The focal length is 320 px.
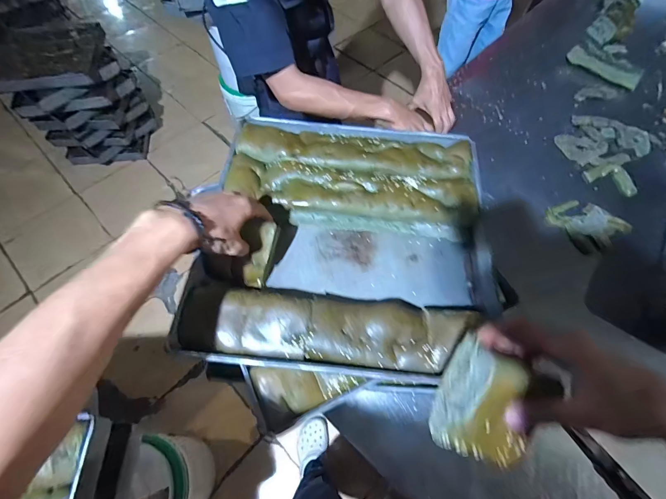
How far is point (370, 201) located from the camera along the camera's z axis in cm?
48.8

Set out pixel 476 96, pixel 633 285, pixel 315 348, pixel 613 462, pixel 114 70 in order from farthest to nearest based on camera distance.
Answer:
1. pixel 114 70
2. pixel 476 96
3. pixel 633 285
4. pixel 613 462
5. pixel 315 348

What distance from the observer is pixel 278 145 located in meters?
0.54

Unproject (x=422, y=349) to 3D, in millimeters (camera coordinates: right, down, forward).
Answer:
(109, 122, 388)

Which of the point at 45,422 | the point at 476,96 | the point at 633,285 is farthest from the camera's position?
the point at 476,96

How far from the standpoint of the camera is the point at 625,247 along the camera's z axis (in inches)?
26.62

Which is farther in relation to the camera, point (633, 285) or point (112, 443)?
point (633, 285)

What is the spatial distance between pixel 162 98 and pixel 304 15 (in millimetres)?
2084

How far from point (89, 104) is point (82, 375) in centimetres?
195.4

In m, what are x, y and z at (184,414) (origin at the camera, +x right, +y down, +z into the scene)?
(-0.626, 0.698, 1.337)

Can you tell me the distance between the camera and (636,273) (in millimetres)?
652

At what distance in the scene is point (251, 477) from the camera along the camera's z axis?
120.7 centimetres

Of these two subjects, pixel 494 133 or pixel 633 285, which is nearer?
pixel 633 285

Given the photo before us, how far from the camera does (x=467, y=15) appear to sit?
1.45 meters

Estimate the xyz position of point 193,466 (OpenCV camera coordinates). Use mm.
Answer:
(-505, 783, 1141)

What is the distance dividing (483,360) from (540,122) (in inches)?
34.78

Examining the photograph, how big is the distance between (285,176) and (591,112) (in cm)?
96.6

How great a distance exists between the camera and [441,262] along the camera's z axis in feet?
1.67

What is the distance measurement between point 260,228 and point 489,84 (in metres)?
0.89

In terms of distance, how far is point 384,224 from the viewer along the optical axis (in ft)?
1.69

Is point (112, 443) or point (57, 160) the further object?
point (57, 160)

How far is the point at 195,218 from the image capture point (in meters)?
0.32

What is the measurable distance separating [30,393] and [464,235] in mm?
523
